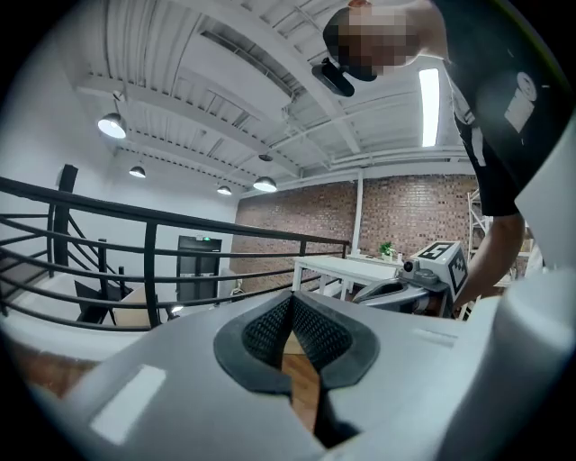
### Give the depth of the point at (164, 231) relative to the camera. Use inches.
160.8 in or so.

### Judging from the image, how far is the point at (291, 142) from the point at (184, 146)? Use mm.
~3109 mm

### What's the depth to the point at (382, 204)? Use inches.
It's about 95.4 in away.

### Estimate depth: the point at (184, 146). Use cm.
297.4 cm.

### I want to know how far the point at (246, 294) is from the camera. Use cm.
Estimated at 106.8 cm.

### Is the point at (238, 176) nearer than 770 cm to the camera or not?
Yes.

